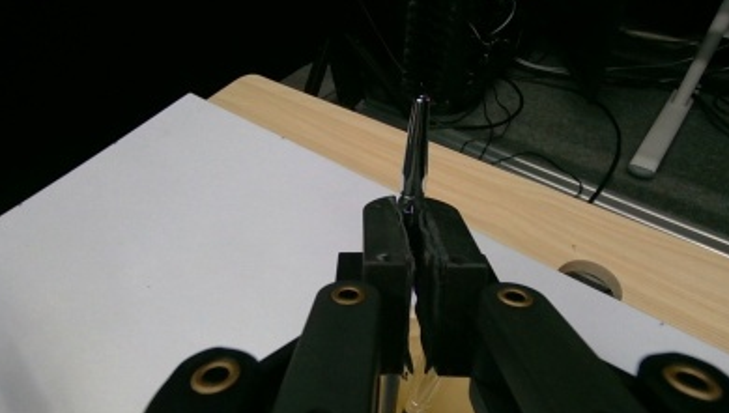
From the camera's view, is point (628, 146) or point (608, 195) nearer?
point (608, 195)

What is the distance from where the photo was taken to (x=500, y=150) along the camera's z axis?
4.300 feet

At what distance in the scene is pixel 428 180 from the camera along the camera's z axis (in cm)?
42.5

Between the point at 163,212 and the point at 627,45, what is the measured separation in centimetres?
169.1

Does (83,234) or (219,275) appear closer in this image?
(219,275)

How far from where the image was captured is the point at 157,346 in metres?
0.332

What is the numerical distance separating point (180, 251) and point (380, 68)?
115.3 centimetres

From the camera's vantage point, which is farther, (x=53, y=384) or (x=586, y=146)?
(x=586, y=146)

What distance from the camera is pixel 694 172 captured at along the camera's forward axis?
1.120 metres

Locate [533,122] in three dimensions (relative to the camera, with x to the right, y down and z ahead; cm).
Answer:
(57.2, -28.5, 136.3)

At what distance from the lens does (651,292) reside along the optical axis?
0.313 meters

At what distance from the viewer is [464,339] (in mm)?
77

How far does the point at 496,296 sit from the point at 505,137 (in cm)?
137.4

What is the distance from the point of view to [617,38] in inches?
59.63

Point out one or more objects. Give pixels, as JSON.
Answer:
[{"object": "pen", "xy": [414, 148]}]

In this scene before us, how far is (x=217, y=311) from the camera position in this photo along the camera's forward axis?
343 millimetres

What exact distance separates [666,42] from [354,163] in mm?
1573

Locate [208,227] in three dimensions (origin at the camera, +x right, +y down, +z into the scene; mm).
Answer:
(-156, 20, 406)
